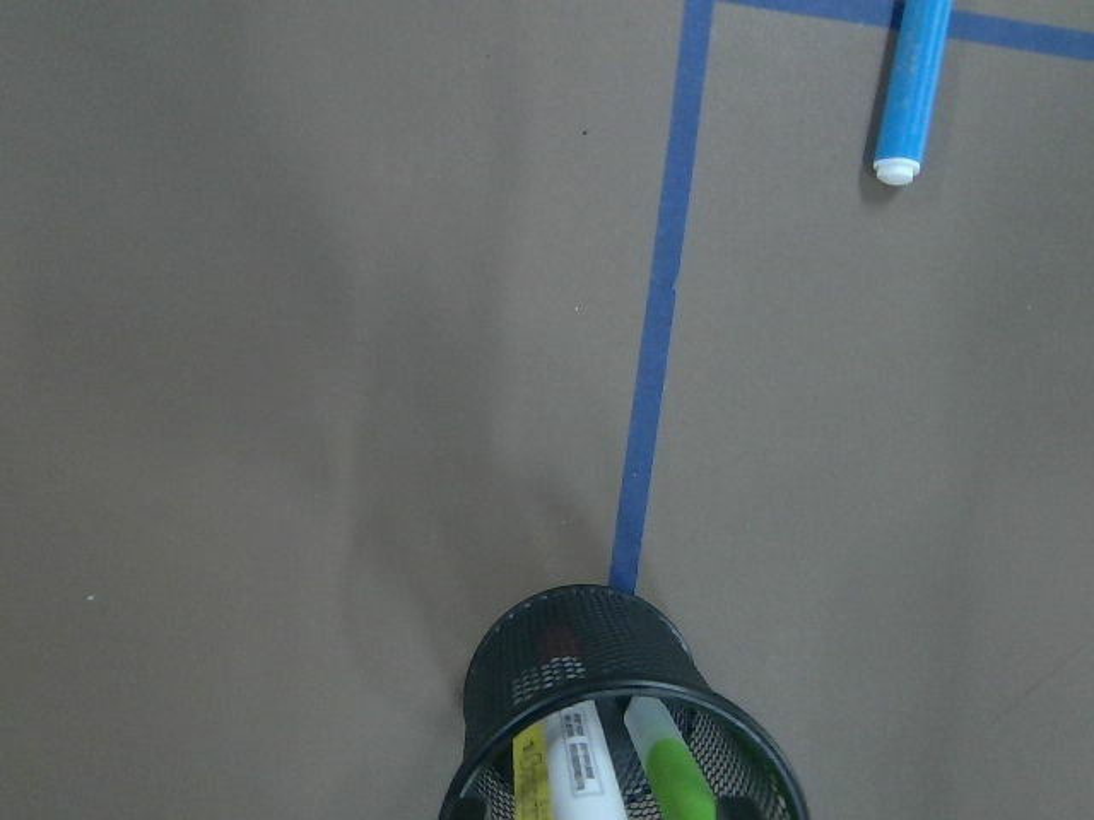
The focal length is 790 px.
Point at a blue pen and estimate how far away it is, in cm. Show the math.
Location: (920, 41)
Endpoints: (890, 86), (933, 95)
Apparent span = sqrt((933 - 890)^2 + (95 - 86)^2) = 44 px
Real span ≈ 1.5 cm
Distance = focal length * real span / apparent span = 790 * 1.5 / 44 = 26.9 cm
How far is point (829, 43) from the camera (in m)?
0.28
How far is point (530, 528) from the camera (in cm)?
27.8
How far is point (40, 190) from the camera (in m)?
0.26
